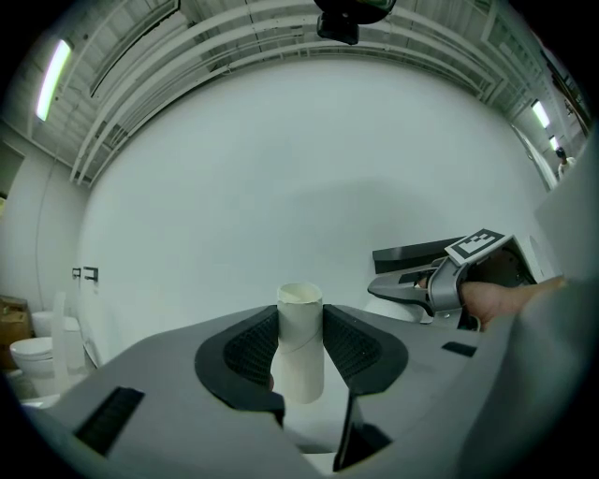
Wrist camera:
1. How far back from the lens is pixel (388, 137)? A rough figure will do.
Approximately 368 mm.
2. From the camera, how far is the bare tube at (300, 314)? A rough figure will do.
Approximately 97 mm.
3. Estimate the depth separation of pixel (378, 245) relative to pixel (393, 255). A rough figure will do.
Approximately 88 mm.
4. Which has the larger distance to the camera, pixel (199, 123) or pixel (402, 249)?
Pixel (199, 123).
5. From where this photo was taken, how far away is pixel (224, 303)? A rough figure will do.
Approximately 316 mm.
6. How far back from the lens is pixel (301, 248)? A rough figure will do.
Approximately 321 mm.
